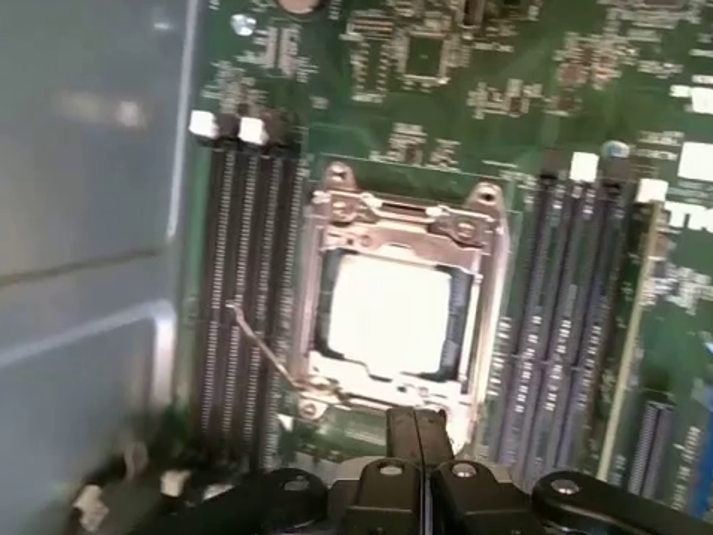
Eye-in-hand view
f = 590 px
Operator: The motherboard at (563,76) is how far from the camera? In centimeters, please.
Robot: It's roughly 19.3 centimeters from the lens.
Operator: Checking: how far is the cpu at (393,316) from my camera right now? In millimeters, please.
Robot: 215 millimeters or so.
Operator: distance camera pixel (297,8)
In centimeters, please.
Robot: The camera is 21.1 centimeters from pixel (297,8).
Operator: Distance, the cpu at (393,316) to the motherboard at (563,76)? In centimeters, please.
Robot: About 10.1 centimeters.
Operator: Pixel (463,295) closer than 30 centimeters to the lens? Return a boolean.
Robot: true
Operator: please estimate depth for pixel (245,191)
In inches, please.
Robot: About 9.0 inches.
